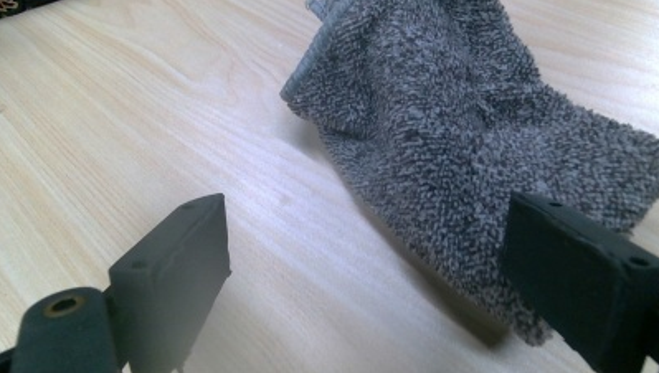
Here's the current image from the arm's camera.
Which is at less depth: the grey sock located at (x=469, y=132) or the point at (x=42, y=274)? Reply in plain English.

Of the grey sock located at (x=469, y=132) and the point at (x=42, y=274), the camera is closer to the grey sock located at (x=469, y=132).

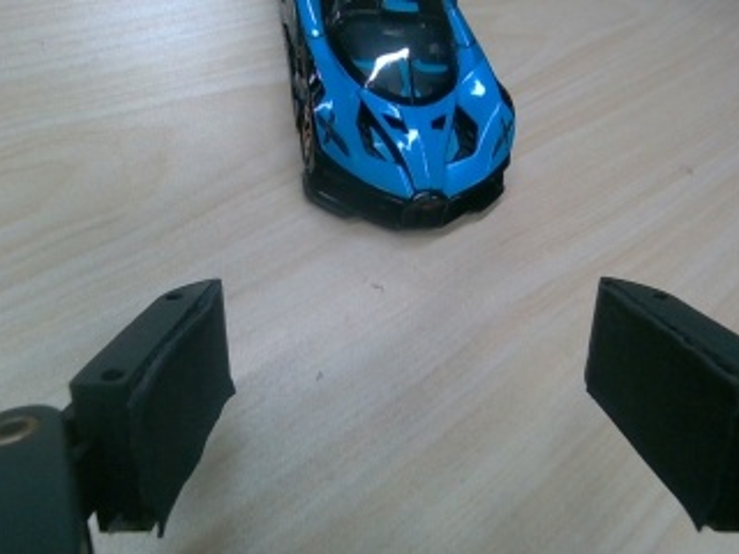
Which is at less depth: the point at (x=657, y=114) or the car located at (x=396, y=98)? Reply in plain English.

Of the point at (x=657, y=114) and the car located at (x=396, y=98), the camera is closer to the car located at (x=396, y=98).

